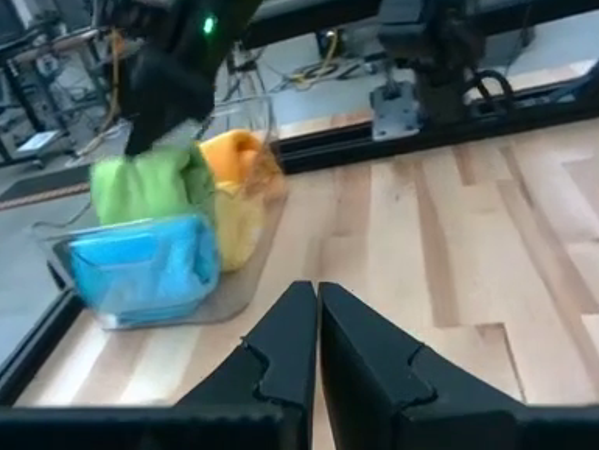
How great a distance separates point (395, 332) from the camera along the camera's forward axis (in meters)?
0.081

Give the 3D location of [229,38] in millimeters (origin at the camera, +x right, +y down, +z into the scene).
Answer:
(-57, -150, 398)

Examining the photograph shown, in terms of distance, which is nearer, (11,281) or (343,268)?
(343,268)

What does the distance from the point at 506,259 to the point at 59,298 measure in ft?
1.284

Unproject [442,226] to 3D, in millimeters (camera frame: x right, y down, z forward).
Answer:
(121, 1, 439)

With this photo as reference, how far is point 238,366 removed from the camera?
0.223ft

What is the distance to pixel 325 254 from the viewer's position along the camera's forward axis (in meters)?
0.448

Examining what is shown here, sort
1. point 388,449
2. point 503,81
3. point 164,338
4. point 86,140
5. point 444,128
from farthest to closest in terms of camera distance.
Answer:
point 86,140, point 444,128, point 503,81, point 164,338, point 388,449

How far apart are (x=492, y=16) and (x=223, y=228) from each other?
652 millimetres

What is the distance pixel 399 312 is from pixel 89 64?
4516 millimetres

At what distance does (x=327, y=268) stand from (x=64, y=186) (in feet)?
11.171

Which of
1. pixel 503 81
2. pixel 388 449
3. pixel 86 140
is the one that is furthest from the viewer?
pixel 86 140

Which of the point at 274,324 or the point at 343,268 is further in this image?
the point at 343,268

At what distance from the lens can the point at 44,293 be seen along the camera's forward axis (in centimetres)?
220.5

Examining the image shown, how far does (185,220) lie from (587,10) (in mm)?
779

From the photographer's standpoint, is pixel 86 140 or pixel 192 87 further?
pixel 86 140

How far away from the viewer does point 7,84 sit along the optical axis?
156.24 inches

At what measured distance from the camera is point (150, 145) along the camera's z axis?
382mm

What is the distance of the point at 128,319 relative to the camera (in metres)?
0.420

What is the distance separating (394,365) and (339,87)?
348.7 centimetres

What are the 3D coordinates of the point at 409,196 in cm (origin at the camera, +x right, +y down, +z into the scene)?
(10.6, -2.7, 49.5)

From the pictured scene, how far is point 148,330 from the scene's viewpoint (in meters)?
0.419

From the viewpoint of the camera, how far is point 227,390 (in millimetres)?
62
